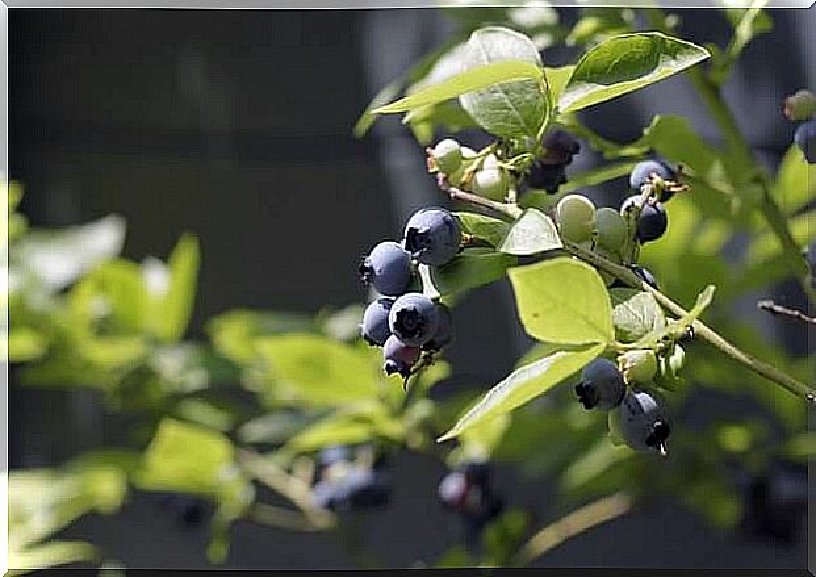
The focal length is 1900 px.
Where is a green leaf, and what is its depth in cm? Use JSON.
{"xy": [465, 84], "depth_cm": 43.2}
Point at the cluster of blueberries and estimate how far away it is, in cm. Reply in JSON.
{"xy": [400, 295], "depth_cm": 43.3}
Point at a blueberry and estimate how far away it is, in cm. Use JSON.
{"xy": [641, 421], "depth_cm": 42.2}
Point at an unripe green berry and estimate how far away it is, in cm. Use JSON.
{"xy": [576, 217], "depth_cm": 44.5}
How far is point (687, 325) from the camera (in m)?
0.420
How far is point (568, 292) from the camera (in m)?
0.410
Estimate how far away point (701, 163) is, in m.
0.574
